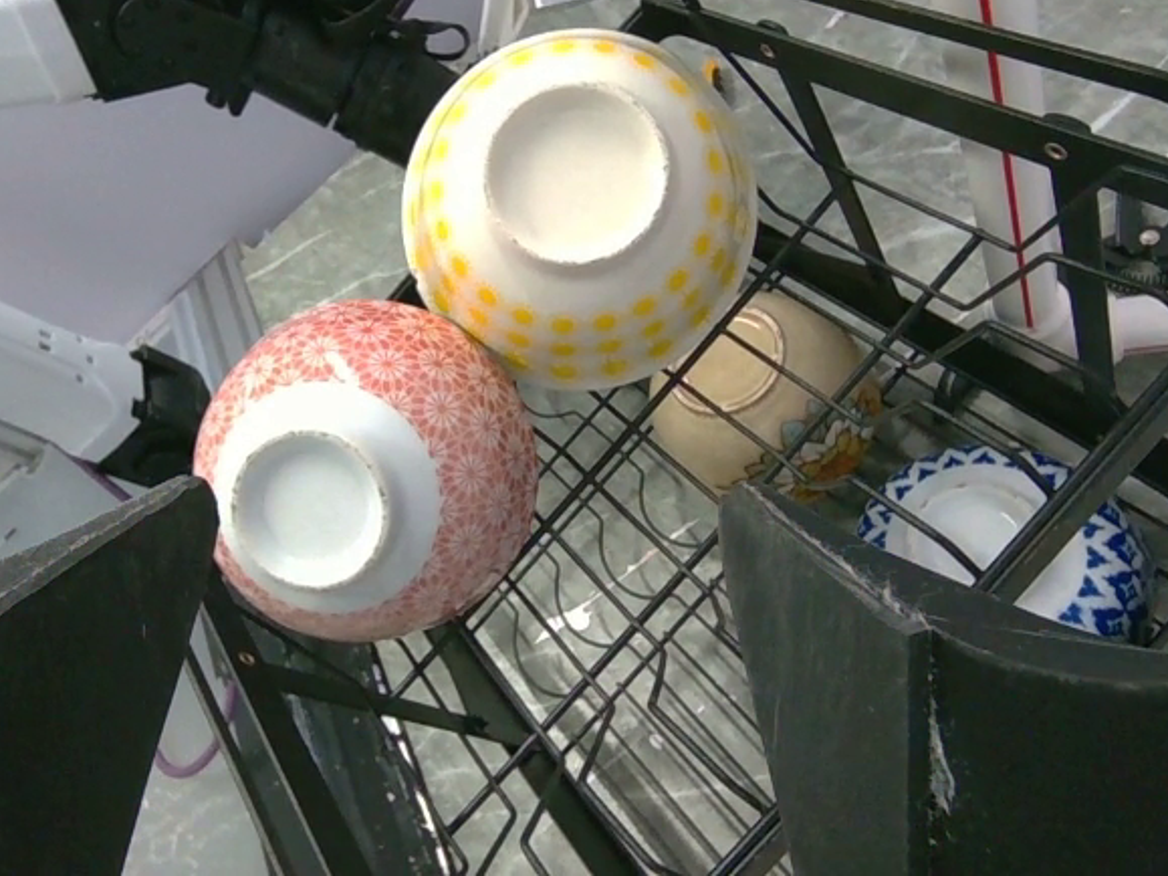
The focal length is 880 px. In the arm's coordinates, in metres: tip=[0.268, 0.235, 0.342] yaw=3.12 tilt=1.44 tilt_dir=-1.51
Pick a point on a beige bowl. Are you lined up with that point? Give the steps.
Beige bowl: pixel (753, 392)
Going straight down, the gripper lands at: (875, 755)
Error right in the image ≈ -0.006 m
Error up in the image ≈ 0.144 m
Image right, in the arm's axes = (cos(yaw), sin(yaw)) = (cos(3.12), sin(3.12)) = (-1.000, 0.022)
Image up, in the arm's axes = (-sin(yaw), cos(yaw)) = (-0.022, -1.000)
Move = error right · image right + error up · image up = -0.006 · (-1.000, 0.022) + 0.144 · (-0.022, -1.000) = (0.003, -0.144) m
Goal = tip + move = (0.268, 0.235) + (0.003, -0.144) = (0.271, 0.091) m
Distance to move = √(0.003² + (-0.144)²) = 0.144 m
Lined up (within 0.02 m)? 0.144 ≥ 0.02, so no
